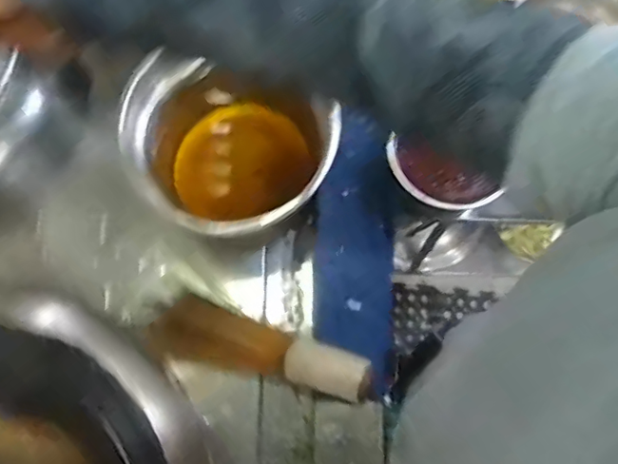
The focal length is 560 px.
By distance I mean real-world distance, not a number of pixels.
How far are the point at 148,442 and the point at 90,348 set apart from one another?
12.8cm

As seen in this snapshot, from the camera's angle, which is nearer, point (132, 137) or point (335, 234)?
point (132, 137)

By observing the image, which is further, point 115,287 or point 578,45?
point 115,287

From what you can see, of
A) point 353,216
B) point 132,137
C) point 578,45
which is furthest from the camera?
point 353,216

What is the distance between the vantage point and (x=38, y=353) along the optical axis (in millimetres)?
625

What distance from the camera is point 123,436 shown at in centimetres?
62.2

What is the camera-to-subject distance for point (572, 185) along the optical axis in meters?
0.236

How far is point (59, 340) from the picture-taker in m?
0.639

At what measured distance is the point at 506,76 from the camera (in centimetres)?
25.4

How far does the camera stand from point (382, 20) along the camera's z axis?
30.3 centimetres

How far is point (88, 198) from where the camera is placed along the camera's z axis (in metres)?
0.810

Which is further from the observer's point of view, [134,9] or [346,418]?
[346,418]

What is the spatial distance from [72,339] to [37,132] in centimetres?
30.2

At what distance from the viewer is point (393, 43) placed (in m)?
0.305

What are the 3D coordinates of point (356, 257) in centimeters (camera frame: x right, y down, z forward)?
(6.0, 3.2, 72.0)

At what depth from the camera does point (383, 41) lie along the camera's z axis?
1.004 feet

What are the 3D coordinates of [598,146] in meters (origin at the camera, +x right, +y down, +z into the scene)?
(0.114, -0.033, 0.221)

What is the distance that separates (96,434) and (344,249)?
14.08 inches

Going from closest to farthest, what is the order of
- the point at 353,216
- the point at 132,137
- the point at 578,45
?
the point at 578,45 < the point at 132,137 < the point at 353,216

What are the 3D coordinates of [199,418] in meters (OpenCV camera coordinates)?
(-0.141, 0.240, 0.722)

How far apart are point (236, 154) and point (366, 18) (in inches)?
18.76

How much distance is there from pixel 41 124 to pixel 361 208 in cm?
44.7

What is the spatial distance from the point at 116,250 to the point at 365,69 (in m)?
0.569
